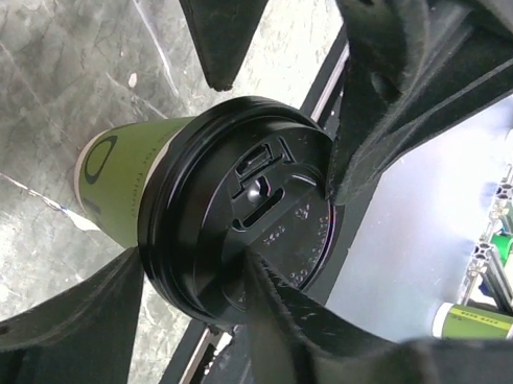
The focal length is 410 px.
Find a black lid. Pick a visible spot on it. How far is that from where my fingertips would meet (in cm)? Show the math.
Where the fingertips would meet: at (193, 257), depth ≈ 14.9 cm
Black lid: at (237, 183), depth ≈ 13.2 cm
Ahead = object depth - fingertip depth = 13.2 - 14.9 = -1.7 cm
Right of the fingertips ≈ 1.5 cm
Down from the fingertips ≈ -2.6 cm
Distance = √(ahead² + right² + down²) = √((-1.7)² + 1.5² + (-2.6)²) = 3.4 cm
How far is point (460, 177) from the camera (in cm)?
59.2
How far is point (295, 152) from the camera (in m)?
0.14
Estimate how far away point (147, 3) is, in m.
0.24
